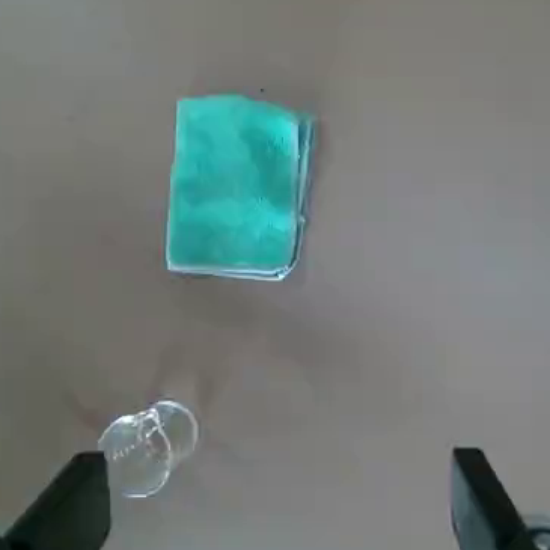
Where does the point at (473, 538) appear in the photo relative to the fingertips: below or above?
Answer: below
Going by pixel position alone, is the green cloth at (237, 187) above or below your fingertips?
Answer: above
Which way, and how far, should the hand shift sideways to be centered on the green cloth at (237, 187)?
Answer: left: 5.9 cm
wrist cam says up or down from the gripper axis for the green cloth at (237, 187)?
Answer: up
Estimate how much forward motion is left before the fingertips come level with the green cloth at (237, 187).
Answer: around 34.3 cm
